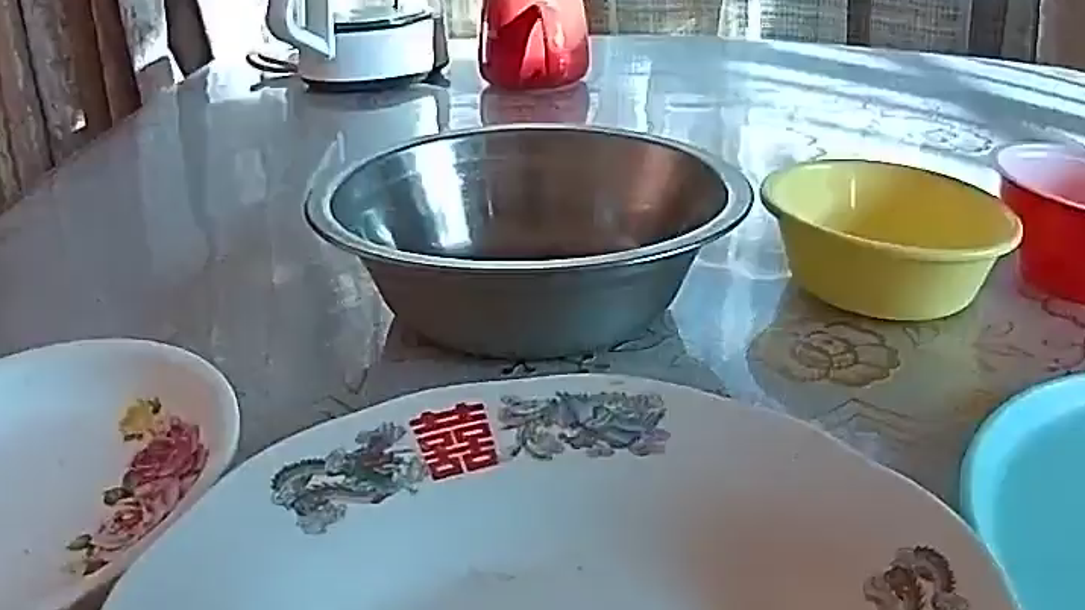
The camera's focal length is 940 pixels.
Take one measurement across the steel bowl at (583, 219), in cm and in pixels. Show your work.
Physical span ~ 13.3 cm
Edges: (330, 242), (710, 242)
Span in the image = 710 - 330 = 380 px
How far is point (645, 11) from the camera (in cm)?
118.8
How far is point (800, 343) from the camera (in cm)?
36.5
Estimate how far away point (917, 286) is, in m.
0.36
